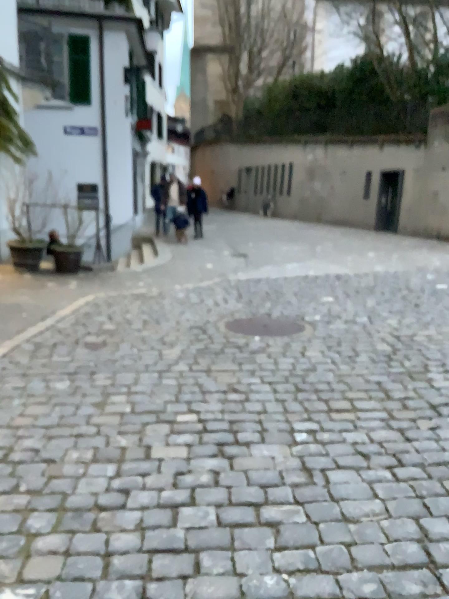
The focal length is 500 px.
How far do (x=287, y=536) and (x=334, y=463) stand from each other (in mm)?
575

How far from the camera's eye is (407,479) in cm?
223

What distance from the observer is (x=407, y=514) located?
2.00 m

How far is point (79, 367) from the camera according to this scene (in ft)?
11.9

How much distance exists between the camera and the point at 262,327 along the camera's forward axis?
4727 mm

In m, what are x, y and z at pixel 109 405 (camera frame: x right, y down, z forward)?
(-0.68, 0.67, 3.00)

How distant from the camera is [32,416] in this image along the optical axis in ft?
9.28

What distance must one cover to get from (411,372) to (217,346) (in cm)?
150

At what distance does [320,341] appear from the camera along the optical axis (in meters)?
4.31

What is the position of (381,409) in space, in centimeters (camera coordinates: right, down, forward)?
(92, 68, 294)

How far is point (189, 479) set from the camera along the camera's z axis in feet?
7.32

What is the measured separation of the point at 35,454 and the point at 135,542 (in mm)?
853

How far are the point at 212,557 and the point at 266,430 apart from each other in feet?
3.24

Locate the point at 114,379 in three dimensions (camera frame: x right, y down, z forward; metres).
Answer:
(-0.73, 0.58, 3.39)

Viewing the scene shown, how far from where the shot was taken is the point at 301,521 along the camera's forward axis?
6.41 feet

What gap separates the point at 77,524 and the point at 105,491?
0.72 ft

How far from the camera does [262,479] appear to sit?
2240mm

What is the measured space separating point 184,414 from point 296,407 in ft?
2.19
